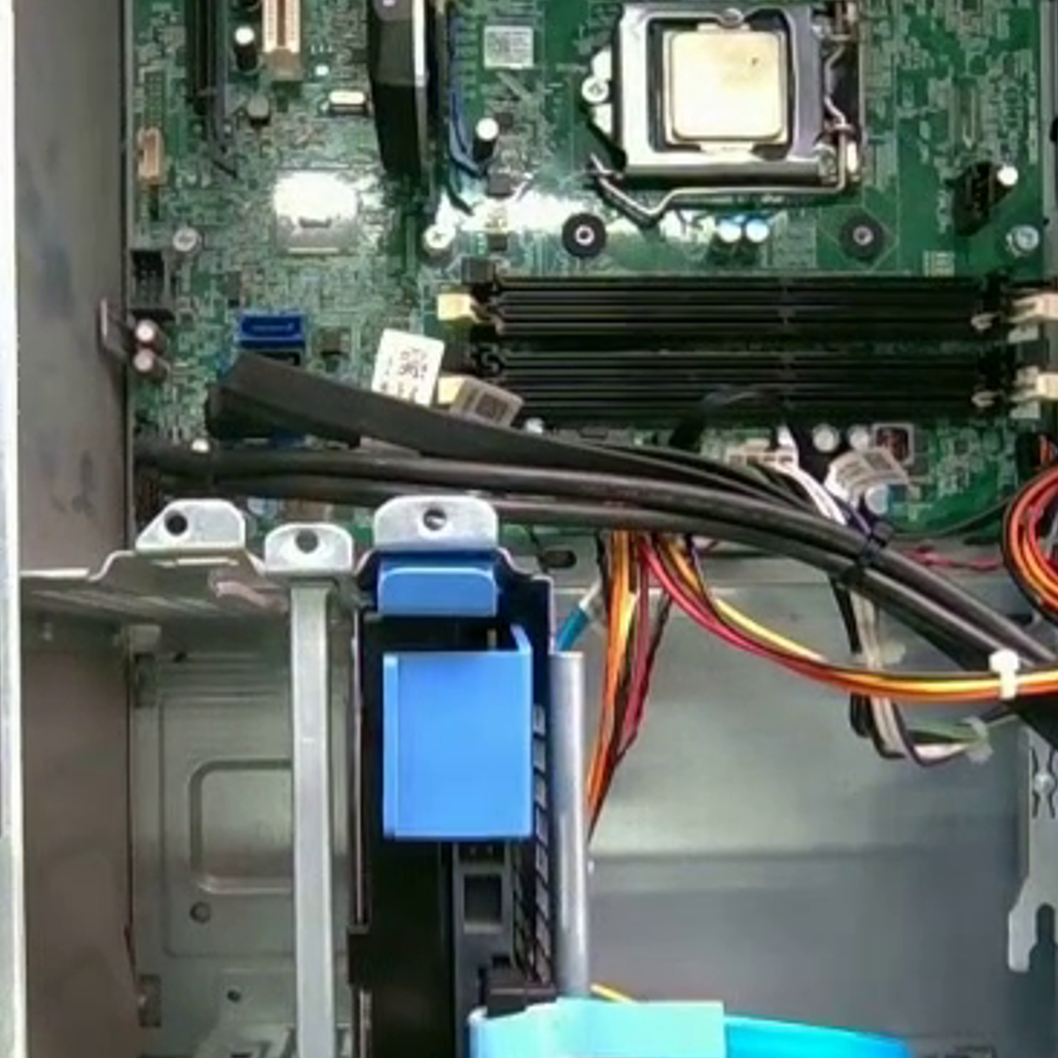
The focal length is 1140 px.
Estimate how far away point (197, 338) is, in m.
0.300
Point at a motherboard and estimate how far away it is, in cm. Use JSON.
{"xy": [644, 197], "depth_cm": 30.3}
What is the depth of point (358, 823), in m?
0.165
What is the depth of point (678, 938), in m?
0.317
